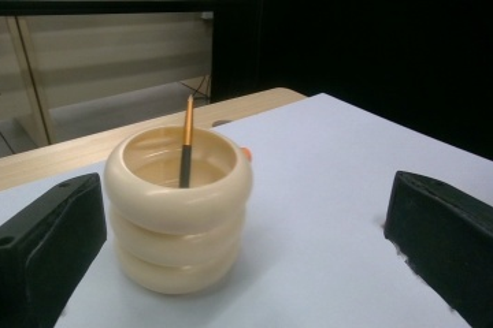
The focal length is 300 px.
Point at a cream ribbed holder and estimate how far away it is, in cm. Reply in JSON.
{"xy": [177, 226], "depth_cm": 17.6}
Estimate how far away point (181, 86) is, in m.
2.120
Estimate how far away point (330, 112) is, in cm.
53.3
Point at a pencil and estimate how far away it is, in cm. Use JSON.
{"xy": [188, 130], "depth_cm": 23.2}
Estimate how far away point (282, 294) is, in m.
0.231
